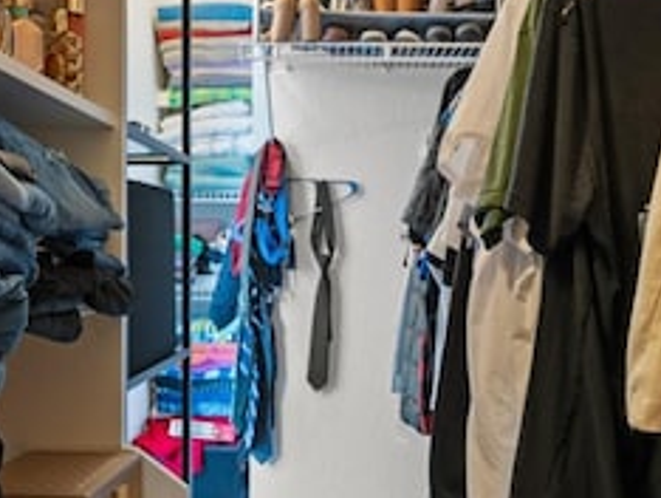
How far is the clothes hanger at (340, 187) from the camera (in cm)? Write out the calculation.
Edges: (290, 189), (363, 189)
Physical span ≈ 23.6 cm
Span in pixels = 363 − 290 = 73 px
Focal length ≈ 910 px
Distance = focal length × physical span / span in pixels = 910 × 23.6 / 73 = 294.2 cm
